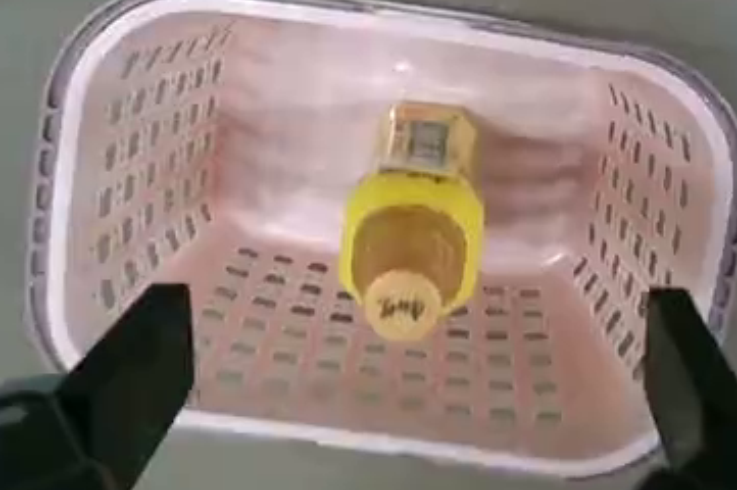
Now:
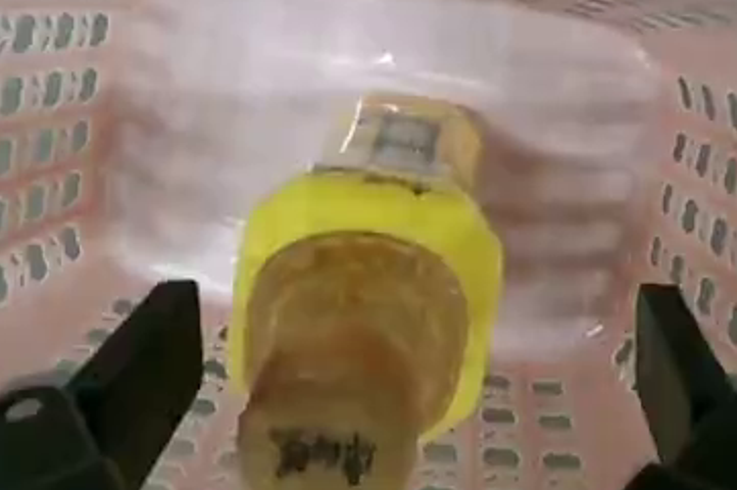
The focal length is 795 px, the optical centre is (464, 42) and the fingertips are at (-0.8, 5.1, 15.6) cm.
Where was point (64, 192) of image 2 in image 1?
[200, 179]
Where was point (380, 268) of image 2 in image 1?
[420, 221]
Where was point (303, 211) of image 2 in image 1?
[377, 194]
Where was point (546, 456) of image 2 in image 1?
[526, 333]
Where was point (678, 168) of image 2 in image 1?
[611, 144]
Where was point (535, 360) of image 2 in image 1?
[521, 274]
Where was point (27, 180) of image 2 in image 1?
[183, 174]
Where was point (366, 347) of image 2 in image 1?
[416, 260]
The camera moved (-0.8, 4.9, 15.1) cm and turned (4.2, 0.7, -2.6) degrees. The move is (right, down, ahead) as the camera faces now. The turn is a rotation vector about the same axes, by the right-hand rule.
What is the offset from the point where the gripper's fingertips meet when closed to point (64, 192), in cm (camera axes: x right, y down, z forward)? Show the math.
Match in image 1: (200, 179)
Lens distortion: small
Corrected for the turn = (200, 179) rotated by (-4.2, -0.7, 2.6) degrees = (178, 228)
Parallax in x = 178 - 64 = 114 px
Pixels from centre = 178 - 464 = -286 px
Depth = (focal length * move right - pixels from centre * move ahead) / parallax = (795 * (-0.8) - (-286) * 15.1) / 114 = (-636 - (-4318.6)) / 114 = 3682.6 / 114 = 32.3 cm
Right of the camera ~ -16.4 cm
Down from the camera ~ 6.2 cm
Offset = (right, down, depth) - fingertips = (-16.4, 6.2, 32.3) - (-0.8, 5.1, 15.6) = (-15.6, 1.1, 16.7) cm
Is that point where the fingertips would close? no
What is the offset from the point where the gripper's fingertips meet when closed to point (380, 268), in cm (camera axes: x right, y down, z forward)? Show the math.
Match in image 1: (420, 221)
Lens distortion: small
Corrected for the turn = (420, 221) rotated by (-4.2, -0.7, 2.6) degrees = (400, 281)
Parallax in x = 400 - 380 = 20 px
Pixels from centre = 400 - 464 = -64 px
Depth = (focal length * move right - pixels from centre * move ahead) / parallax = (795 * (-0.8) - (-64) * 15.1) / 20 = (-636 - (-966.4)) / 20 = 330.4 / 20 = 16.5 cm
Right of the camera = (x - centre x) * depth / focal length = (380 - 464) * 16.5 / 795 = -1.7 cm
Down from the camera = (y - centre y) * depth / focal length = (268 - 42) * 16.5 / 795 = 4.7 cm
Offset = (right, down, depth) - fingertips = (-1.7, 4.7, 16.5) - (-0.8, 5.1, 15.6) = (-0.9, -0.4, 0.9) cm
Is that point where the fingertips would close? maybe
